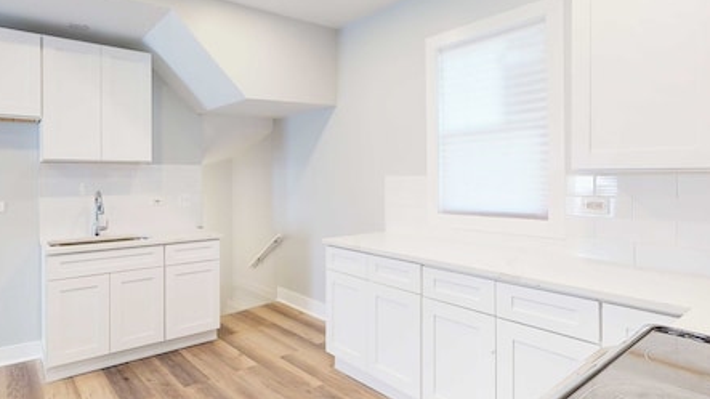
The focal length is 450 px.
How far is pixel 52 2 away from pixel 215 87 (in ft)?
3.89

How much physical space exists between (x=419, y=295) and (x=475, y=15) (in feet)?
5.79

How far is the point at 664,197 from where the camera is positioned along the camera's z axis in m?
2.13

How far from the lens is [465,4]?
2891 mm

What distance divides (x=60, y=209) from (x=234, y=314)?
1.83m

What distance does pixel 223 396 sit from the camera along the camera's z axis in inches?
108

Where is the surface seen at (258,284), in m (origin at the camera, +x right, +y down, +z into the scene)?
(-1.04, 0.90, 4.81)

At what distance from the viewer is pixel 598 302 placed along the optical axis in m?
1.79

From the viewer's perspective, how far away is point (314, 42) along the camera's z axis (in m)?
3.72

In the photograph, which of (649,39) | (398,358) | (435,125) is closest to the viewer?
(649,39)

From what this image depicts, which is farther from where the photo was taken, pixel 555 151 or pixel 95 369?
pixel 95 369

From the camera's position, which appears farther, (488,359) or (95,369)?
(95,369)

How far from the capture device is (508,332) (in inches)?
82.1

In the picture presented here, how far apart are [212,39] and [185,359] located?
2333 mm

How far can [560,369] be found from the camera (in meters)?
1.93

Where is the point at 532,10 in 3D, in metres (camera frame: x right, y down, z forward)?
(0.98, -1.06, 2.53)

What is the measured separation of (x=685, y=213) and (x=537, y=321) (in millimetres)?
807

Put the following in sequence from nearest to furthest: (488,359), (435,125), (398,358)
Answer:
(488,359)
(398,358)
(435,125)

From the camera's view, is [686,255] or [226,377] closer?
[686,255]

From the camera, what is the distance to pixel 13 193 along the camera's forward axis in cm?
310

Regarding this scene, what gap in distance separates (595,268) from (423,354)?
3.10 ft

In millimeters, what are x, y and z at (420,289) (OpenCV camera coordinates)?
(344, 476, 2474)

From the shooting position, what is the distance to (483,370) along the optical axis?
2199mm
